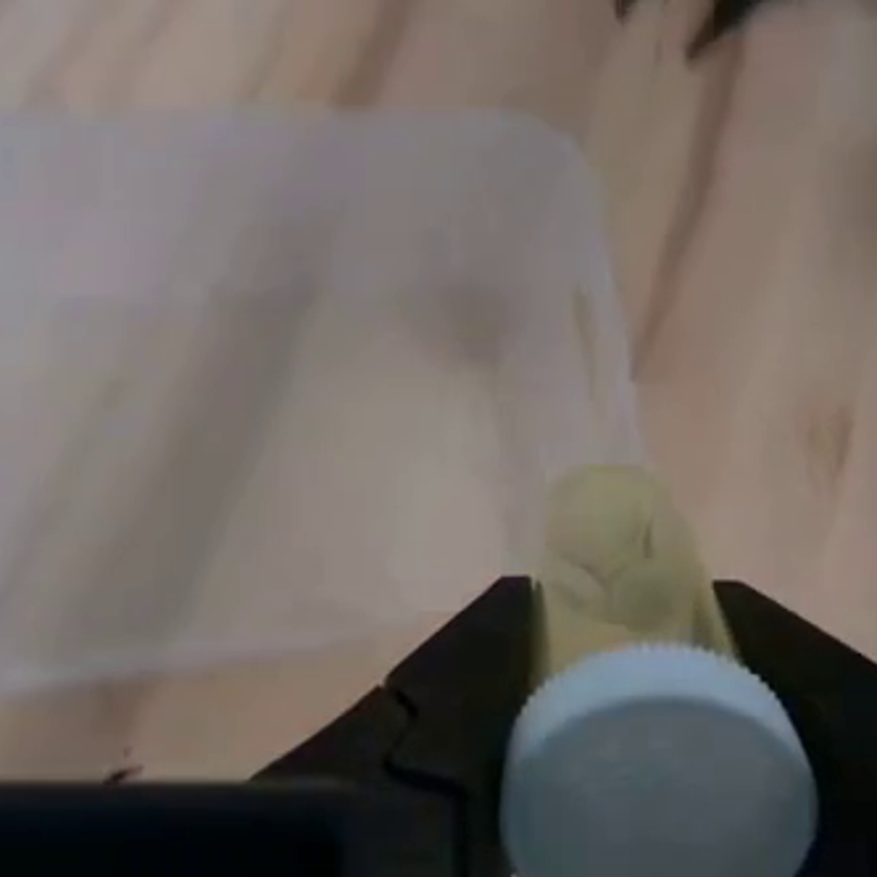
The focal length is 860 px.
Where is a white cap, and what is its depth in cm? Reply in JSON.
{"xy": [659, 778], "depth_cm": 6.8}
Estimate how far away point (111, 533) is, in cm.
25.9
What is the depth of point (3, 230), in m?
0.271
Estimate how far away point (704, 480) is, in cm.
31.4
